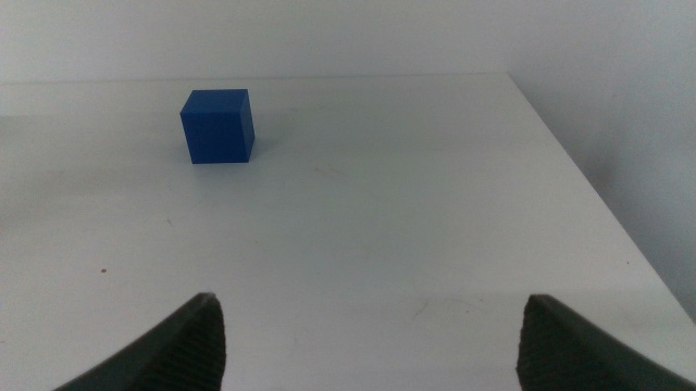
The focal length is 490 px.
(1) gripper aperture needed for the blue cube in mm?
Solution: 63 mm
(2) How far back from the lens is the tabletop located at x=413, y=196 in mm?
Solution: 414 mm
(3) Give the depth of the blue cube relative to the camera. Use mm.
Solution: 433 mm
